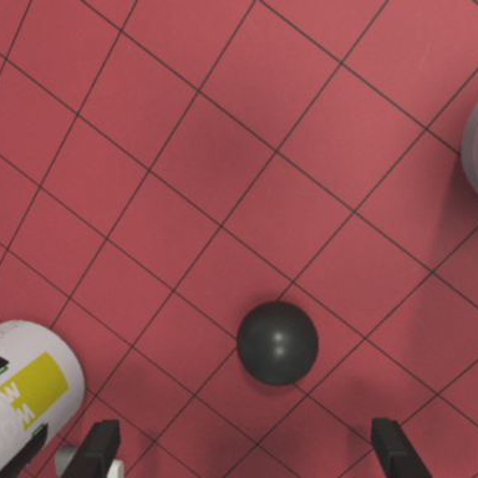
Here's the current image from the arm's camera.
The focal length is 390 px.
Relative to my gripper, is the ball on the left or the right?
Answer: right
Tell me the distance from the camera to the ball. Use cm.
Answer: 16.7
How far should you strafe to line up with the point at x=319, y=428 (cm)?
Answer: 4.2 to the right
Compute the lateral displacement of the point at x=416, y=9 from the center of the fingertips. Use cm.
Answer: 7.0 to the right
